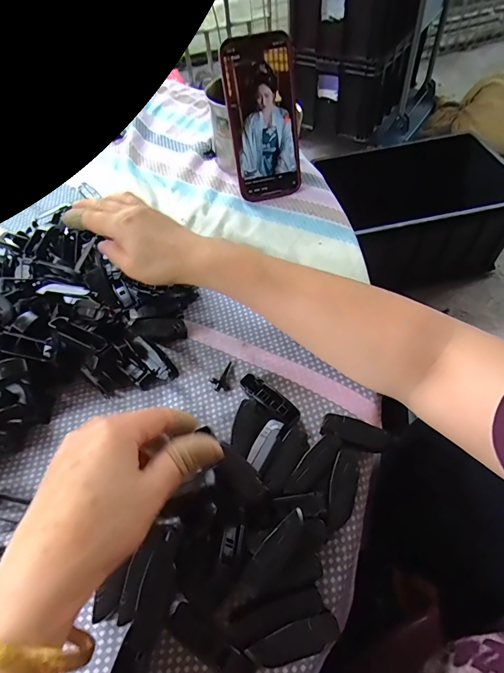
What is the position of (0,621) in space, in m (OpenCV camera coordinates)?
(-0.099, 0.112, 0.152)

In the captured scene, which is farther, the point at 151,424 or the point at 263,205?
the point at 263,205

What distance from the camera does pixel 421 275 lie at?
142.1cm

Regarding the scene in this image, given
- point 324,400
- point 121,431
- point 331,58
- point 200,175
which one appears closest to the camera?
point 121,431

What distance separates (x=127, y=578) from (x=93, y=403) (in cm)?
14.4

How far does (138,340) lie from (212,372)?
71 mm

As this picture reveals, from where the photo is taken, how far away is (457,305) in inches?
53.96

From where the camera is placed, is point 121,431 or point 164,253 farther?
point 164,253

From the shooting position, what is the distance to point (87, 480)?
186mm

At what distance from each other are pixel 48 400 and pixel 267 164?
351 millimetres

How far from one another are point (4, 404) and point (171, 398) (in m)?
0.129

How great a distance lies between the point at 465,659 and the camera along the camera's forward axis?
273mm

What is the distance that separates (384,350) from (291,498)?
0.419 ft

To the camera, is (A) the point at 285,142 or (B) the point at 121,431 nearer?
(B) the point at 121,431

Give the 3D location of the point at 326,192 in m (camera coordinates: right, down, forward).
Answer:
(0.093, -0.180, 0.484)

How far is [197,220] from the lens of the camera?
1.504 feet

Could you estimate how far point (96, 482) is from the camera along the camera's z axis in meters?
0.186

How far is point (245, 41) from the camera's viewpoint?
398mm

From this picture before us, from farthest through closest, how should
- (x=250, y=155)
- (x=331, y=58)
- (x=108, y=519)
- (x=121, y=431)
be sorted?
(x=331, y=58), (x=250, y=155), (x=121, y=431), (x=108, y=519)

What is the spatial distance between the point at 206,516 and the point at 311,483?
75 mm

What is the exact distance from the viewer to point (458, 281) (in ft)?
4.739

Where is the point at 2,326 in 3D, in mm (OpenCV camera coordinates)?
(-221, -9, 343)

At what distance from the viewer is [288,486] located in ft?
0.902
